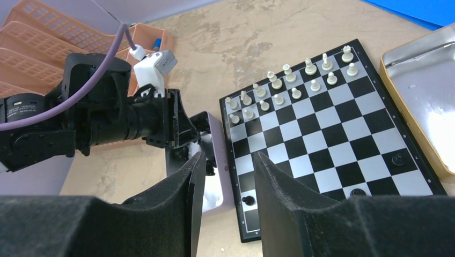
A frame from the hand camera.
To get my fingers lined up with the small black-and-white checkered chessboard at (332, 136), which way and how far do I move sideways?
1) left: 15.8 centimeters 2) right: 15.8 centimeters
2
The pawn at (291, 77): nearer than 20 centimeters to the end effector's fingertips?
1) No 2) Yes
1
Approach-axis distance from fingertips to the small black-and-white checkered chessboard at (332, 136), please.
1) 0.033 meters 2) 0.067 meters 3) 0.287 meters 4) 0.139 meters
4
